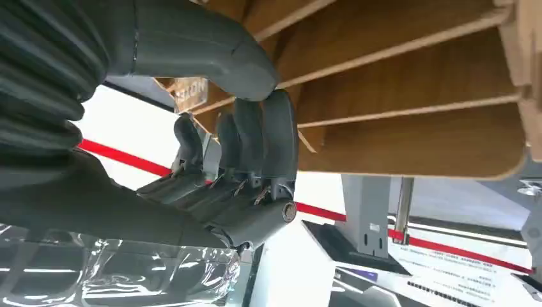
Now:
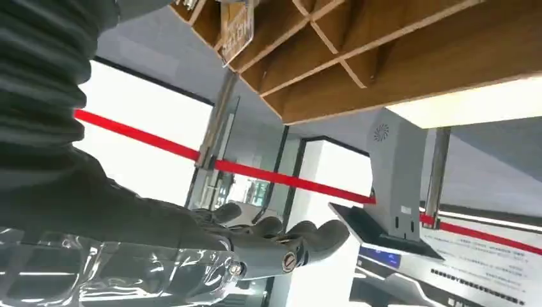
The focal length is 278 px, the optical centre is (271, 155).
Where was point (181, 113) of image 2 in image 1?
[158, 126]
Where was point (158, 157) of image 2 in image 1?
[133, 170]
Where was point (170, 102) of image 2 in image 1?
[148, 115]
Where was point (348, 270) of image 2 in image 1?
[325, 285]
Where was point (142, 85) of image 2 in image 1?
[118, 97]
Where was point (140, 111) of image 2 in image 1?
[116, 123]
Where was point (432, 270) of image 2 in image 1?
[408, 283]
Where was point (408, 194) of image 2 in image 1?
[375, 212]
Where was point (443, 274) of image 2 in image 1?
[419, 286]
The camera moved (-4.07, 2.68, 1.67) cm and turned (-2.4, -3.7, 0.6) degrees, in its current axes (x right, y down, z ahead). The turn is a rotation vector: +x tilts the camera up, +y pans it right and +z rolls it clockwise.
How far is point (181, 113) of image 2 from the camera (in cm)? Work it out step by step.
In image 1: (158, 126)
Lens distortion: small
With the camera's turn undone = (158, 126) rotated by (2.4, 3.7, -0.6) degrees = (178, 116)
Parallax in x = 178 - 181 = -3 px, too small to triangulate
Depth by eye ≈ 283.9 cm
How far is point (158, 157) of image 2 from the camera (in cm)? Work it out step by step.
In image 1: (133, 170)
Lens distortion: small
With the camera's turn undone = (133, 170) rotated by (2.4, 3.7, -0.6) degrees = (155, 159)
Parallax in x = 155 - 158 = -3 px, too small to triangulate
Depth by eye ≈ 286.7 cm
